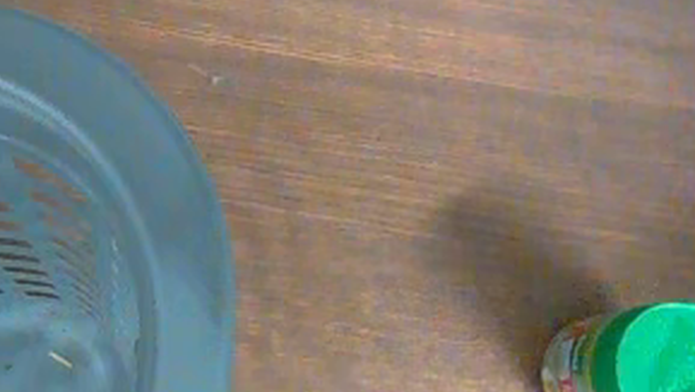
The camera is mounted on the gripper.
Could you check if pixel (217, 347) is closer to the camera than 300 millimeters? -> yep
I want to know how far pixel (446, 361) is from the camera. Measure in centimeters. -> Close to 45.2 centimeters.
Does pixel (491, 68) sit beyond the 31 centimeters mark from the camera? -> yep
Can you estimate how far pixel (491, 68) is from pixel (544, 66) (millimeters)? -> 33 millimeters or so.
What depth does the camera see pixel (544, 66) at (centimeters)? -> Estimated at 51.4 centimeters.
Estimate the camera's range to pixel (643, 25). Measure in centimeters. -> Looks like 53.3 centimeters.
